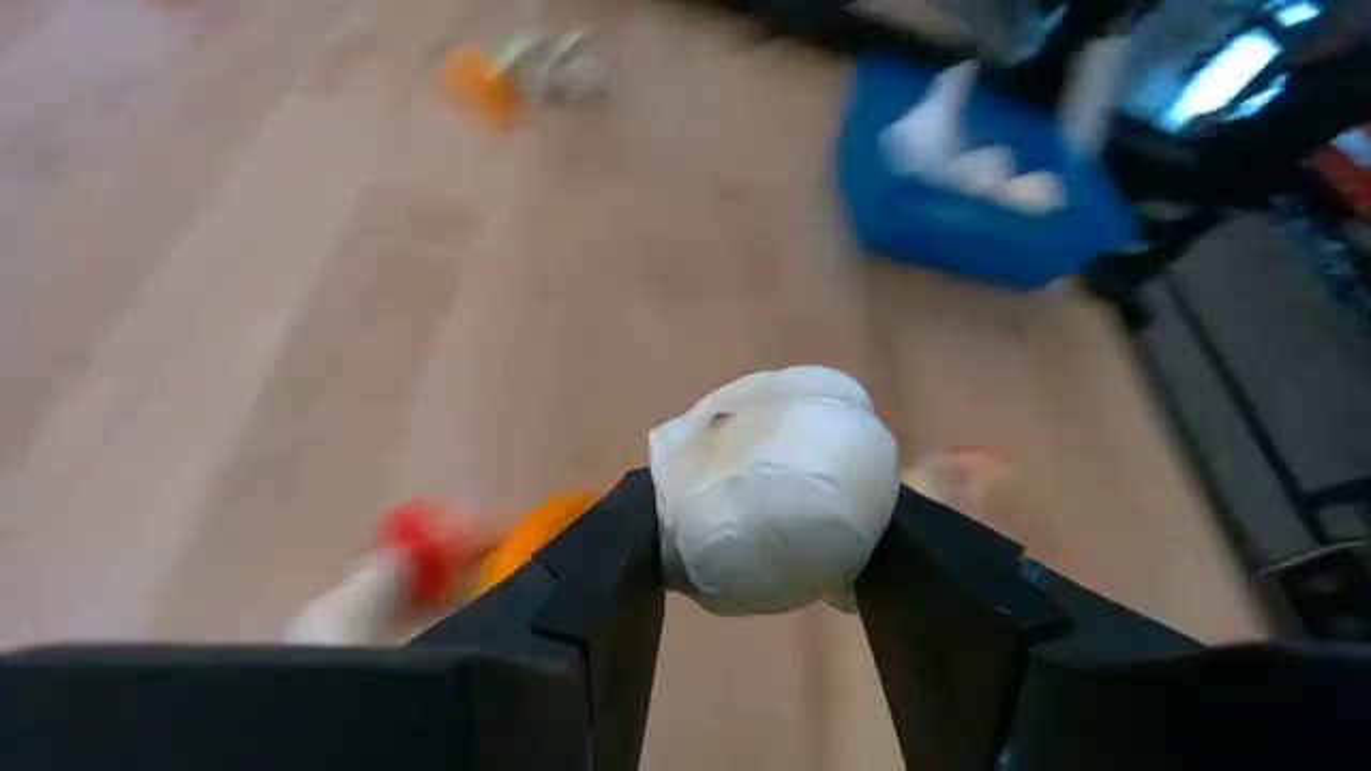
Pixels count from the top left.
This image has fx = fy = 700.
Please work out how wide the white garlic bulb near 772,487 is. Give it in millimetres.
31
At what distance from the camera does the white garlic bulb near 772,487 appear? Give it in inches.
3.3
